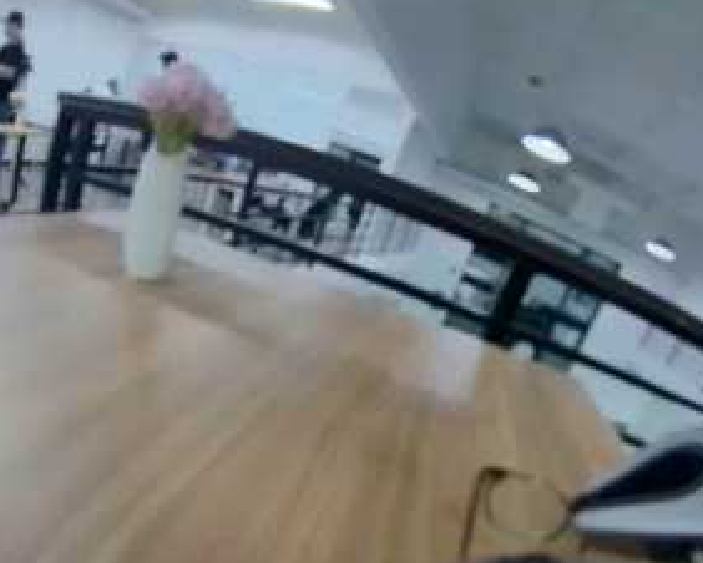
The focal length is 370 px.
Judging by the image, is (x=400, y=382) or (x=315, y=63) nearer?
(x=400, y=382)

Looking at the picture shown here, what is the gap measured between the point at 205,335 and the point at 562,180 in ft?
20.937

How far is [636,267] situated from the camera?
545.8 centimetres

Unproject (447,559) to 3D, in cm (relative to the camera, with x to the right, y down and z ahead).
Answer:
(5.0, 18.6, 20.7)

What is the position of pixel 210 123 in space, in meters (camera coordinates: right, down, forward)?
(-0.195, -0.210, 0.537)

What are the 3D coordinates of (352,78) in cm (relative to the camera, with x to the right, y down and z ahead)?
(-12.5, -261.5, 499.6)

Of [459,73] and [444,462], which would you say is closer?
[444,462]

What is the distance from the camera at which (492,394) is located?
0.497m

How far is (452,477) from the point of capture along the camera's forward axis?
0.299 m

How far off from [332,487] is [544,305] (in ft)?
22.972

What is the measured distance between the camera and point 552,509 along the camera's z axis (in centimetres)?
26.5

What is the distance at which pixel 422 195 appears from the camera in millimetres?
859

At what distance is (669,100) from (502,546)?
4.662 meters

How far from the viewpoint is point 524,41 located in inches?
139.72

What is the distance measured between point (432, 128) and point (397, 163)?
2.170ft

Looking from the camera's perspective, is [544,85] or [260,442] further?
[544,85]

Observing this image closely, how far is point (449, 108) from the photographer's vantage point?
4.880m

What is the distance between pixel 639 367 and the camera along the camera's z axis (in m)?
5.036

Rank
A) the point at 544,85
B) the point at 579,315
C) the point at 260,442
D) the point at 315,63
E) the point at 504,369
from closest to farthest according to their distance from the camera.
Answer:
the point at 260,442, the point at 504,369, the point at 544,85, the point at 315,63, the point at 579,315

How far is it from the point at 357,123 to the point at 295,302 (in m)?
5.199

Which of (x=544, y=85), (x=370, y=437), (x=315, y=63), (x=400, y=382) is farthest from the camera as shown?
(x=315, y=63)

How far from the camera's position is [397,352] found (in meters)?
0.567

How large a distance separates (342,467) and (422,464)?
7.4cm
